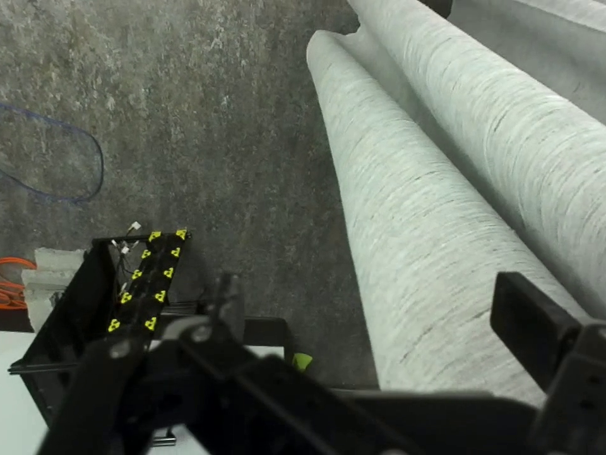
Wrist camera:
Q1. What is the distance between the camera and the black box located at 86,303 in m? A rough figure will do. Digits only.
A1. 1.5

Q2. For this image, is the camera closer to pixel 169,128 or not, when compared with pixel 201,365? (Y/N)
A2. N.

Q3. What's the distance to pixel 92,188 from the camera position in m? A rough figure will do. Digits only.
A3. 1.6

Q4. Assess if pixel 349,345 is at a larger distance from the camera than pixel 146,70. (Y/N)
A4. Y.

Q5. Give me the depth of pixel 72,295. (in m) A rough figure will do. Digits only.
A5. 1.4

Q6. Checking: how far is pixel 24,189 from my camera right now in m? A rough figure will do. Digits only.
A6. 1.6

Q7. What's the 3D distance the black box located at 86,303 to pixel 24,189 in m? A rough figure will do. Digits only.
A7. 0.5

